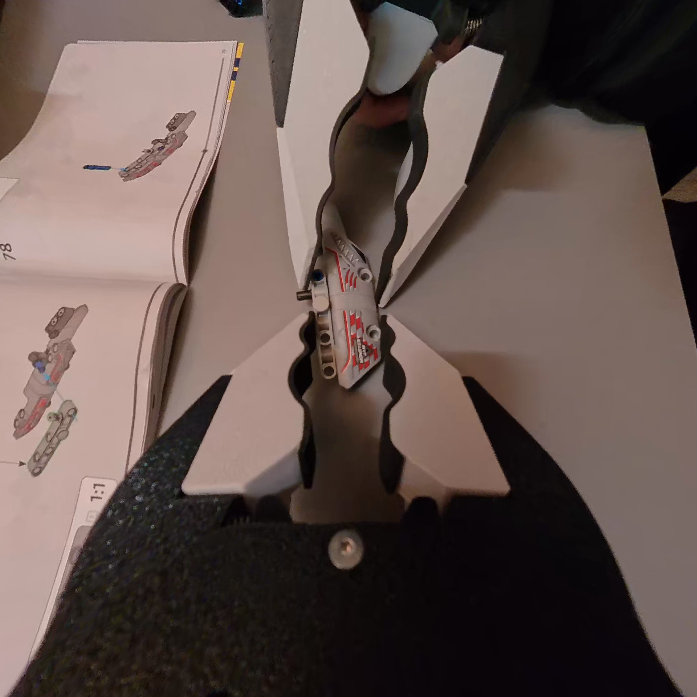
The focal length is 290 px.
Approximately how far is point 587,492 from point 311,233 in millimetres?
168

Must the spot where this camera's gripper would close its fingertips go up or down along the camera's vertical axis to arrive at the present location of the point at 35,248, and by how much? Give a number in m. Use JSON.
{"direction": "up", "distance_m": 0.040}

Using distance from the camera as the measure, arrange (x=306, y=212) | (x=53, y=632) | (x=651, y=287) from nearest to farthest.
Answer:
1. (x=53, y=632)
2. (x=306, y=212)
3. (x=651, y=287)

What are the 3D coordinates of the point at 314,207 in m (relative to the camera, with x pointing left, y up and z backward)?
(0.014, 0.058, -0.121)

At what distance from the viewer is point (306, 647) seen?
4.0 centimetres

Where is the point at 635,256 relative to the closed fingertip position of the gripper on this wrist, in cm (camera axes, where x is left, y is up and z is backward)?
(-15.7, 3.6, -0.7)

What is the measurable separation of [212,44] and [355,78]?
19.3 centimetres

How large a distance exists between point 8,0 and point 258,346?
361 mm

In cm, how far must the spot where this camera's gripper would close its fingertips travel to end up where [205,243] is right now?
9.8

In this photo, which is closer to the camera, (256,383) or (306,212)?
(256,383)

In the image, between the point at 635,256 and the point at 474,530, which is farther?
the point at 635,256

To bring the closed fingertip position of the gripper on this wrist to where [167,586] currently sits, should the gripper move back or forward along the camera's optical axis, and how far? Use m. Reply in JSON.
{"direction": "back", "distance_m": 0.107}

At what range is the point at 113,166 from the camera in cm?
18.0

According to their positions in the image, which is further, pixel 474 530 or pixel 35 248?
pixel 35 248

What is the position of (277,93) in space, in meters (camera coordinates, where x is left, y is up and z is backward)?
(0.025, 0.091, -0.105)

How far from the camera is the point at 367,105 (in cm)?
15.1

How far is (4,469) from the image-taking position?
0.14 meters

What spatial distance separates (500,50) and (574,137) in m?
0.12

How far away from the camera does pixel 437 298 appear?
0.518 feet

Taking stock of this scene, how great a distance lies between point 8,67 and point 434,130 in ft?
1.05

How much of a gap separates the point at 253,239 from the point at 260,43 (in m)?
0.16

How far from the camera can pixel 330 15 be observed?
9.7cm

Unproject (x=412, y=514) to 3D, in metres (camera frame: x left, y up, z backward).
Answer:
(-0.013, -0.033, -0.058)

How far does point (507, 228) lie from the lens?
16.7cm

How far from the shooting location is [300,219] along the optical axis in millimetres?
124

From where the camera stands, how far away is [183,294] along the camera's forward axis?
0.16 meters

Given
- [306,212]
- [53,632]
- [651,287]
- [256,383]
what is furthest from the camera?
[651,287]
